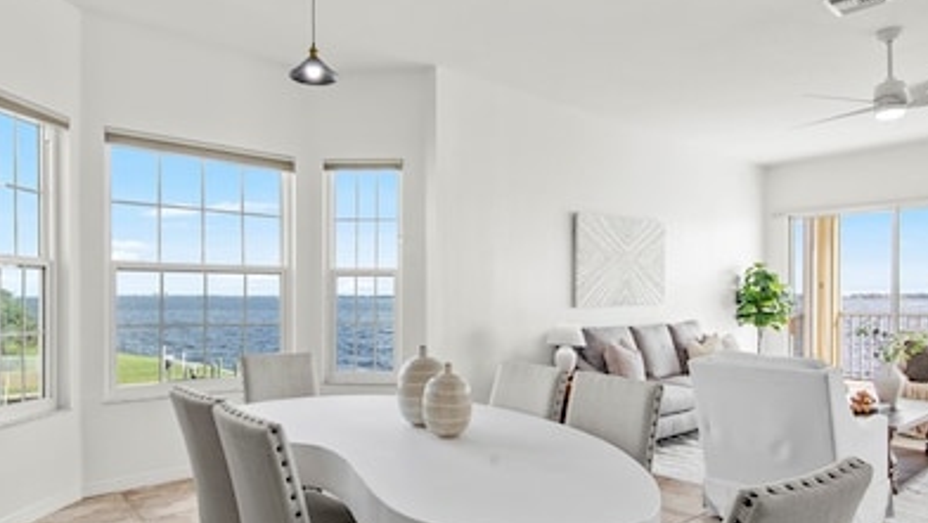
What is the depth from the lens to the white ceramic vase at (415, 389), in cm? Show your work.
Opposite edges: (426, 345), (404, 419)
Physical size across the view ≈ 28.5 cm
Apparent size = √((426 - 404)² + (419 - 345)²) = 77 px
Focal length ≈ 620 px
Depth = focal length · physical size / apparent size = 620 · 28.5 / 77 = 229.5 cm
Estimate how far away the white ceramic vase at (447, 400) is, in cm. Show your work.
Opposite edges: (447, 362), (447, 439)
Physical size across the view ≈ 26.2 cm
Apparent size = 439 - 362 = 77 px
Depth = focal length · physical size / apparent size = 620 · 26.2 / 77 = 211.0 cm
